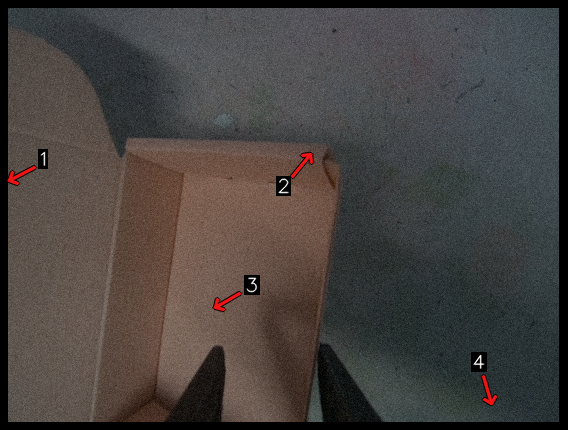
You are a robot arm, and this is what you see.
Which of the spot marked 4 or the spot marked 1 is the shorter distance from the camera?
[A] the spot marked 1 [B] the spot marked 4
A
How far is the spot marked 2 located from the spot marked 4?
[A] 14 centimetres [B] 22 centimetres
B
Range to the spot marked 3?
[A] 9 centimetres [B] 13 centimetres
B
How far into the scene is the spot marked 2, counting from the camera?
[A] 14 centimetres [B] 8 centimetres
B
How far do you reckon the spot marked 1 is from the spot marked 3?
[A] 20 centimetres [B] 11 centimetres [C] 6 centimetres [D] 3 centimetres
B
